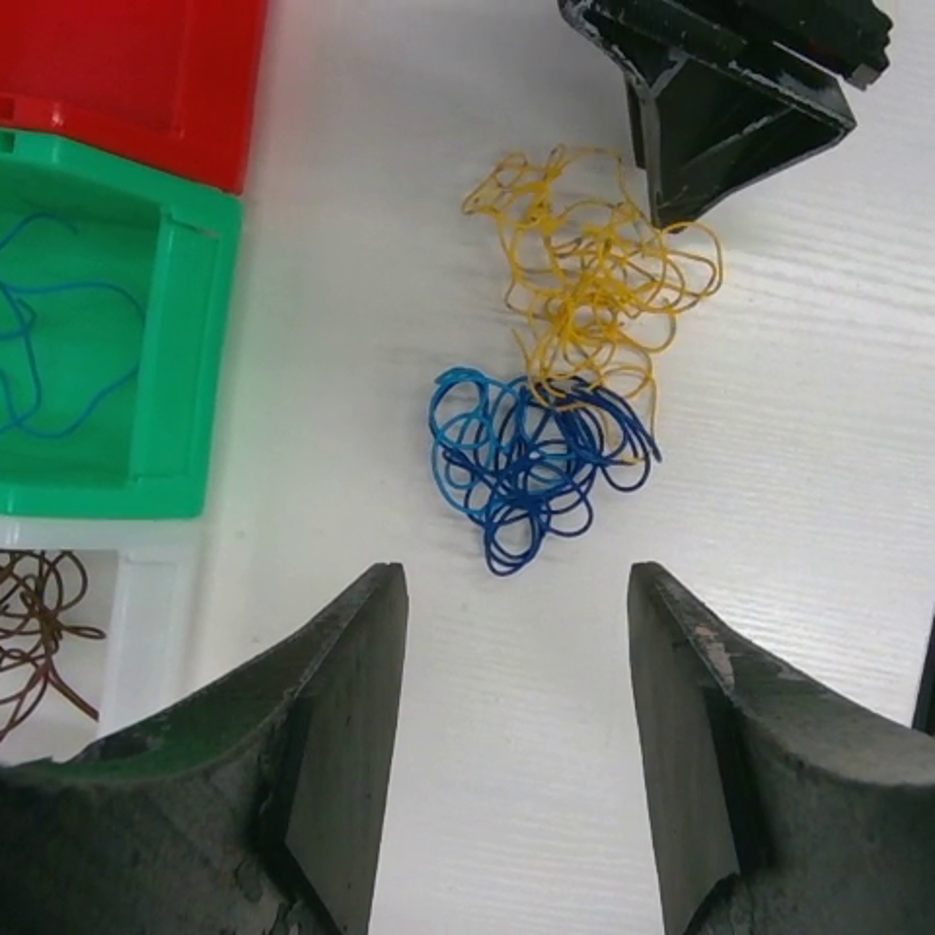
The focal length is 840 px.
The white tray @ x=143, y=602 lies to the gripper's left.
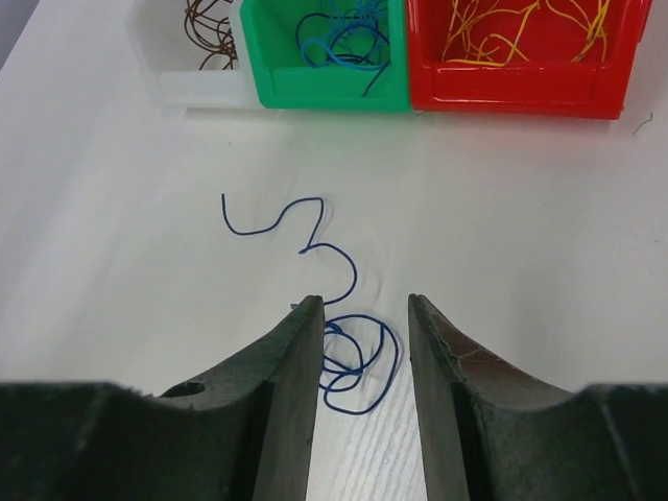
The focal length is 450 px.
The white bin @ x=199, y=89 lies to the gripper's left.
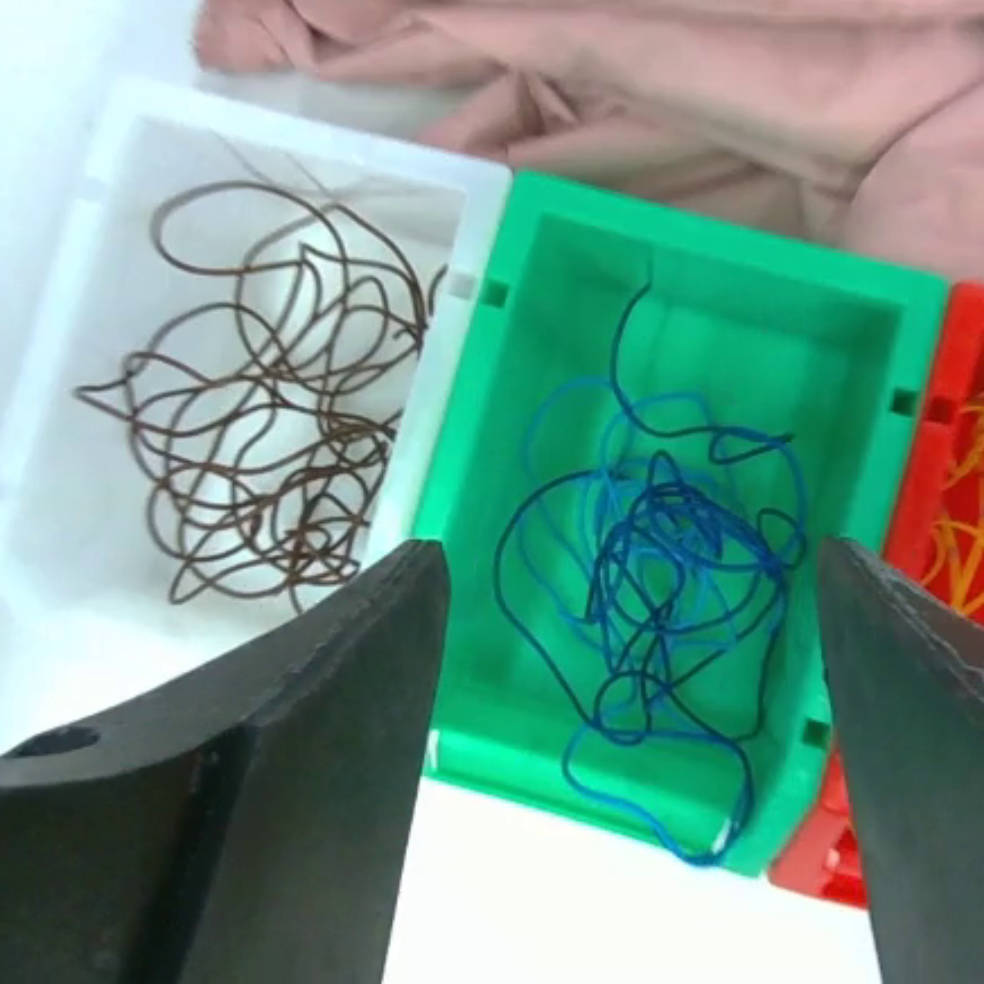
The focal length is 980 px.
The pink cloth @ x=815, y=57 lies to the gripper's right.
